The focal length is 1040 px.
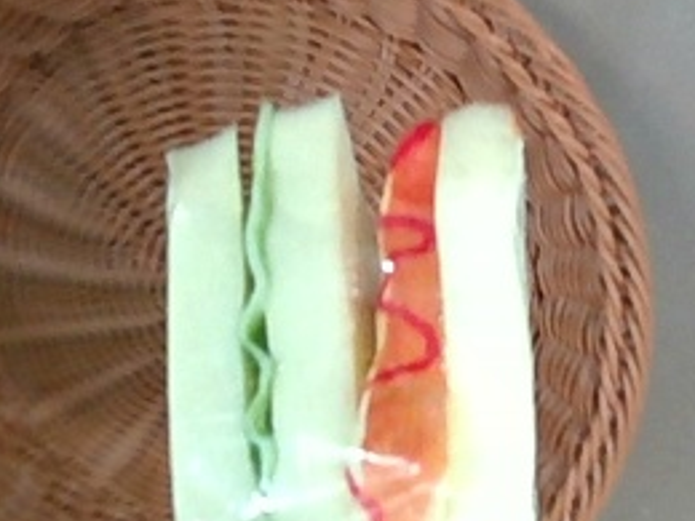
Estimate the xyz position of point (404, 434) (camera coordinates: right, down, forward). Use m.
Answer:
(0.008, 0.022, 0.137)

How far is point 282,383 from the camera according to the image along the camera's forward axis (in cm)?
14.1

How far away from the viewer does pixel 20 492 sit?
0.417 meters

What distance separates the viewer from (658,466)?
15.90 inches

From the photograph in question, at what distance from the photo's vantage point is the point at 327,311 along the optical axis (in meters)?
0.145

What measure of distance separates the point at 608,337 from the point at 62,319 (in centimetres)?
20.4

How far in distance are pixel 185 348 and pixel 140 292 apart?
25.9cm

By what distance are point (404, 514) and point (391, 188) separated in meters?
0.049

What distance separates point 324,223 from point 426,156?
0.019 metres

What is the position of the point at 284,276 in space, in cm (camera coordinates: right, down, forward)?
(-0.8, 0.2, 14.8)

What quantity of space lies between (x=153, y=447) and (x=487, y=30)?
0.210 metres

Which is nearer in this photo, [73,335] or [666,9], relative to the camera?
[666,9]

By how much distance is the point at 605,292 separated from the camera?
333mm

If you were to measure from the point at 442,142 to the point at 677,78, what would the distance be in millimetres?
234

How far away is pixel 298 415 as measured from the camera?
13.9 centimetres

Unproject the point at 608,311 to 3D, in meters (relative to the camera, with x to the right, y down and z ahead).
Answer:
(0.085, 0.017, 0.331)

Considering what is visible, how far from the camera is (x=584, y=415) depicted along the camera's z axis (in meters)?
0.350

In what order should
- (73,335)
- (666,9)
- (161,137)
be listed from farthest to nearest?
(73,335) > (161,137) > (666,9)

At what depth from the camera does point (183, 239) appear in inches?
5.98

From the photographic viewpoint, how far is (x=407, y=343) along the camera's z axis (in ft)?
0.469

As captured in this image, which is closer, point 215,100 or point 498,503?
point 498,503

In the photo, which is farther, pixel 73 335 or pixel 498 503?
pixel 73 335

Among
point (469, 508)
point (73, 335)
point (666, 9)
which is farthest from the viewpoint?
point (73, 335)
